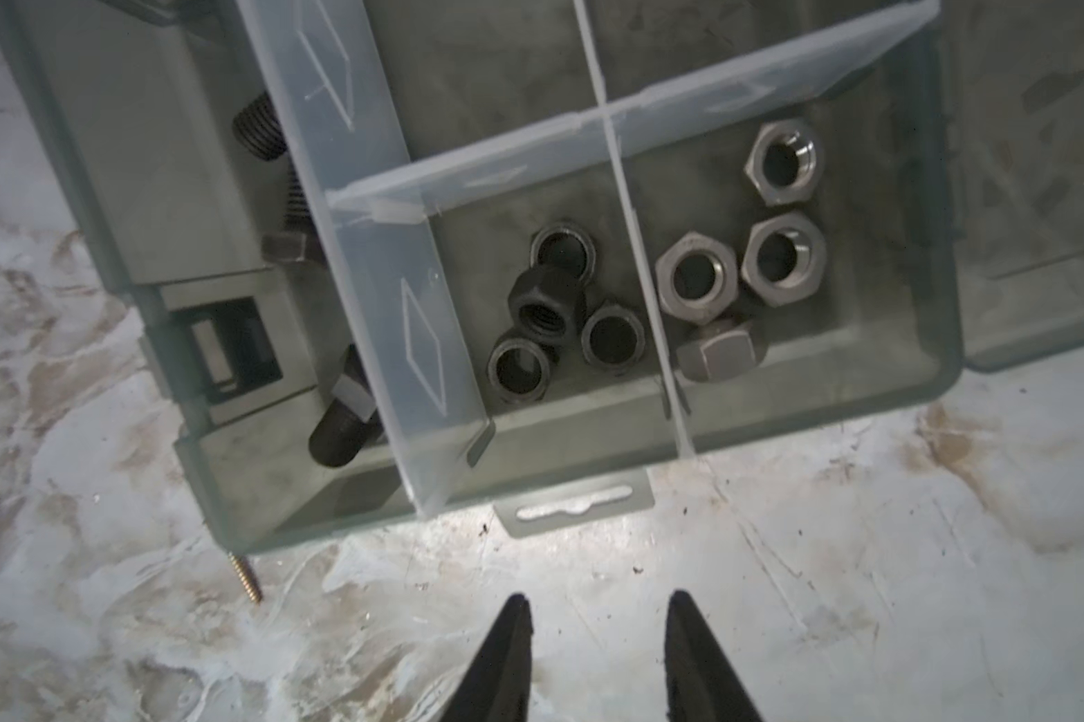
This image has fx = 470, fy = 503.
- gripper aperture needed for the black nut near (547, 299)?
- 2.3 centimetres
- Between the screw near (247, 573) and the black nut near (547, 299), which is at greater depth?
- the screw
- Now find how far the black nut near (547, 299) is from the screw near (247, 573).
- 17.1 centimetres
